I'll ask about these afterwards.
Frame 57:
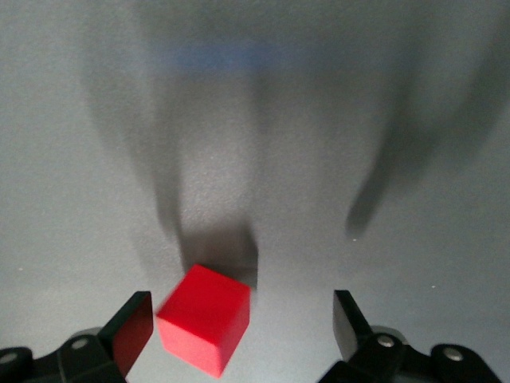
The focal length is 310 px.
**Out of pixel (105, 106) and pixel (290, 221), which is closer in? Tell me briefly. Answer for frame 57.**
Pixel (105, 106), it seems.

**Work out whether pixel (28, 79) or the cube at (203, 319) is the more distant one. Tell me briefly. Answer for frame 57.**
The cube at (203, 319) is deeper.

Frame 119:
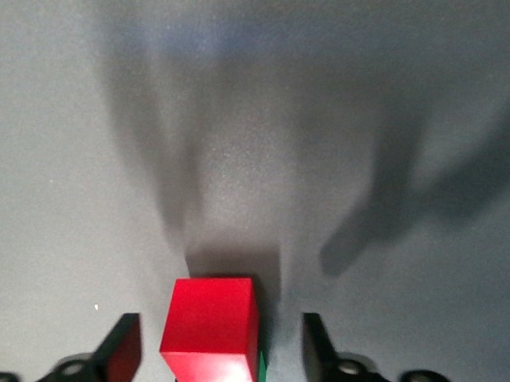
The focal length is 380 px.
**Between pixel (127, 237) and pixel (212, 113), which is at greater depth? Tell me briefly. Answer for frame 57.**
Pixel (127, 237) lies farther out.

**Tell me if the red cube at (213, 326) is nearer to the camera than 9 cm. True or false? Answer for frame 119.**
false

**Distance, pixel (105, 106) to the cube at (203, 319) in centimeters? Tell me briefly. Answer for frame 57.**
About 9.9 cm, straight-line.

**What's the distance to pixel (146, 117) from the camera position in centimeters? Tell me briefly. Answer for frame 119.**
Somewhere near 13.0 cm.

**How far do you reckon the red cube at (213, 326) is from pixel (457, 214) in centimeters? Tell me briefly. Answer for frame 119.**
Somewhere around 10.3 cm.

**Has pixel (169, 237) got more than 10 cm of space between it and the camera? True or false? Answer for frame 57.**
true

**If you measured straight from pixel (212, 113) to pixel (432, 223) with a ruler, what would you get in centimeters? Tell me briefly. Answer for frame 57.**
11.5 cm

